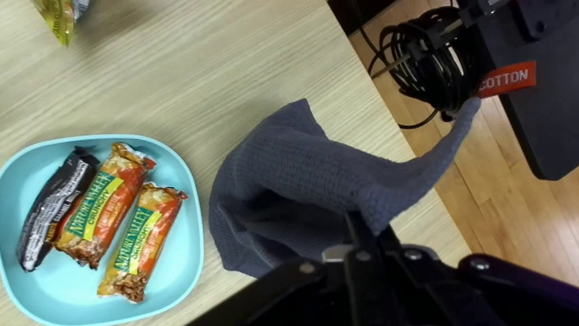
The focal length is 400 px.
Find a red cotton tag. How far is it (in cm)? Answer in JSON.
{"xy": [507, 79], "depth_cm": 42.0}
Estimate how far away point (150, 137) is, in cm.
42.5
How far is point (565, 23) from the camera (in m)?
0.43
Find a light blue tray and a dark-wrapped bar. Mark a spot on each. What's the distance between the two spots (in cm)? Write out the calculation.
Light blue tray: at (67, 297), depth ~ 41.3 cm
Dark-wrapped bar: at (55, 210), depth ~ 38.3 cm
Gap in the image plane ~ 9.0 cm
Depth gap = 41.3 - 38.3 = 3.0 cm
Distance = sqrt(gap in the image plane**2 + depth gap**2) = sqrt(9.0**2 + 3.0**2) = 9.5 cm
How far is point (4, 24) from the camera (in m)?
0.38
